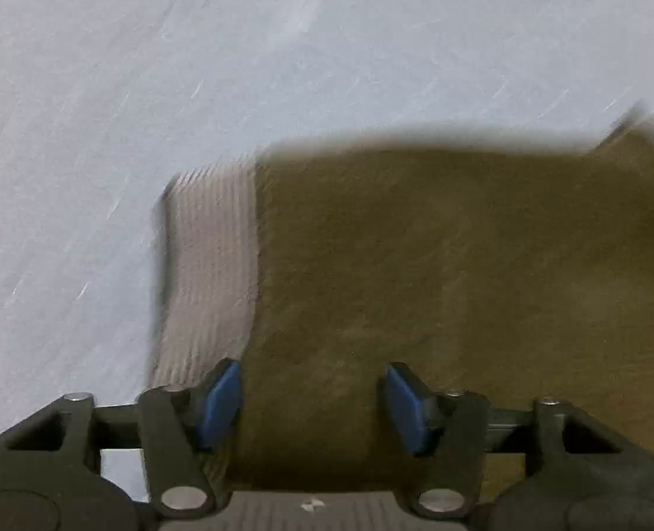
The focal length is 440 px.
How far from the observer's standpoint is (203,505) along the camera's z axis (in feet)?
0.20

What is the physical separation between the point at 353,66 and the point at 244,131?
0.301 feet

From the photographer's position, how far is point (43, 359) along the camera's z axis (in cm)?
20.7

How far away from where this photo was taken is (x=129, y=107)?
26.6 cm

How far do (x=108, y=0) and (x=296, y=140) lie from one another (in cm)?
23.9

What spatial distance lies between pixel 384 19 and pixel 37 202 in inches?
11.21

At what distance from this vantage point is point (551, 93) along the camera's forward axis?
11.68 inches

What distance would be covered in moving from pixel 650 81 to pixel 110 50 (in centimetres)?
48.5

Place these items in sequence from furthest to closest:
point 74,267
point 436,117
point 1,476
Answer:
point 436,117 > point 74,267 > point 1,476

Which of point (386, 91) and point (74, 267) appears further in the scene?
point (386, 91)

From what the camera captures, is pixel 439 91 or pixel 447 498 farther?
pixel 439 91

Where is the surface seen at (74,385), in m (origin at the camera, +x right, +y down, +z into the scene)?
(-0.134, 0.064, 0.204)

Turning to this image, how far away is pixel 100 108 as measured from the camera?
0.27 meters

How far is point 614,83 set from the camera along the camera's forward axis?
1.020 feet

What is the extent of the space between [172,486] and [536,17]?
43.6cm

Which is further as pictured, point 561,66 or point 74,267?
point 561,66

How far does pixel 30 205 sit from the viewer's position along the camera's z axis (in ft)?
0.78

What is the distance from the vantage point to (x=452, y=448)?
79 mm

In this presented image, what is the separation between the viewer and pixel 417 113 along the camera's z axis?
27.7 cm

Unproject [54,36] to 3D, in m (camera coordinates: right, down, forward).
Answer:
(-0.233, -0.198, 0.291)

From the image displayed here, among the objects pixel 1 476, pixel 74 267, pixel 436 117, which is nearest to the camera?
pixel 1 476

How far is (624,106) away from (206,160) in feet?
1.12

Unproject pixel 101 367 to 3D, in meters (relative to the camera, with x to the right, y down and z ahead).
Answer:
(-0.119, 0.054, 0.209)
